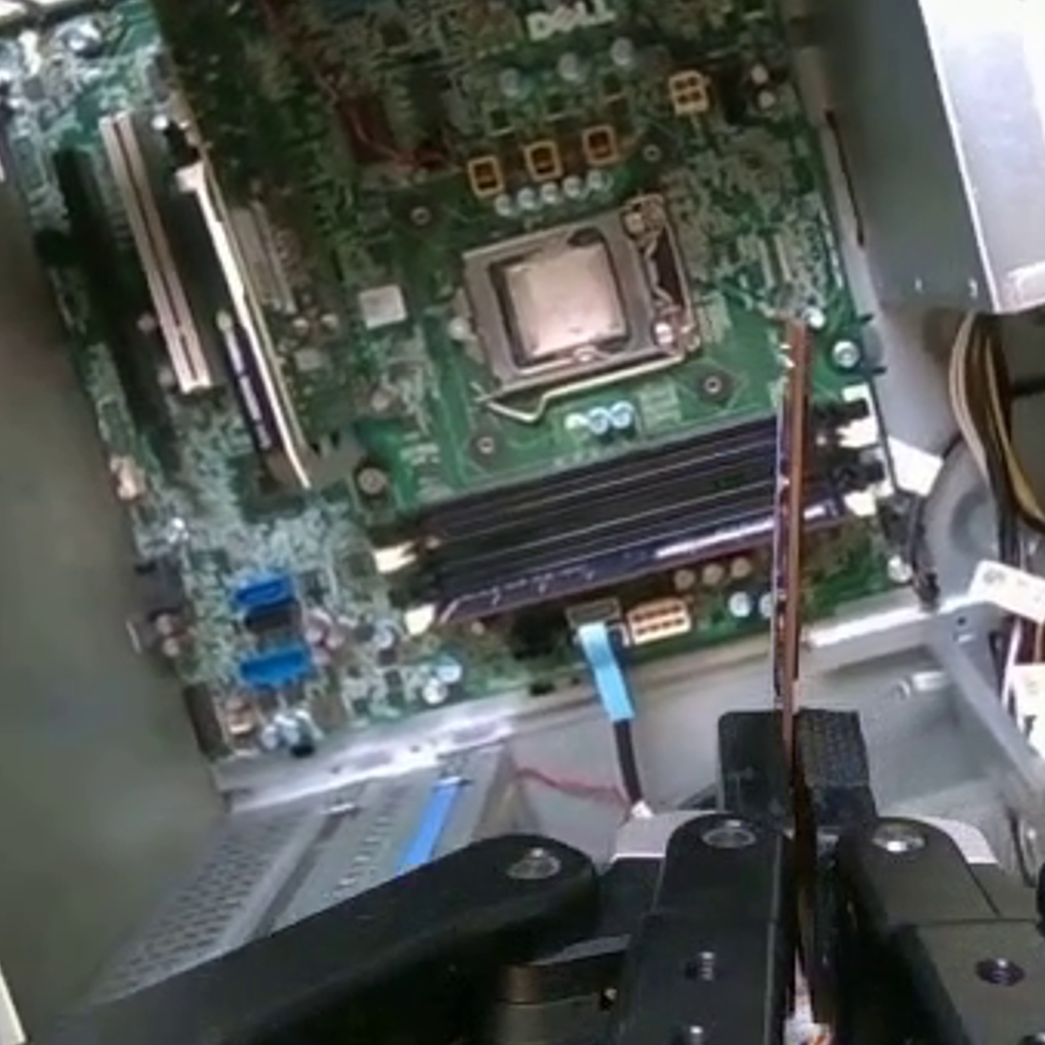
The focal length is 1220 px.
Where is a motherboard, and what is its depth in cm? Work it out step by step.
Position in the image: (433, 263)
Endpoints: (77, 366), (824, 176)
Size in the image = √((824 - 77)² + (366 - 176)²) = 771 px
Real size ≈ 24.4 cm
Depth = focal length × real size / size in the image = 1220 × 24.4 / 771 = 38.6 cm
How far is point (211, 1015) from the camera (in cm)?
8.7
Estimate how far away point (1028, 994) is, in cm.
8.8
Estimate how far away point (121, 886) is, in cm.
33.8
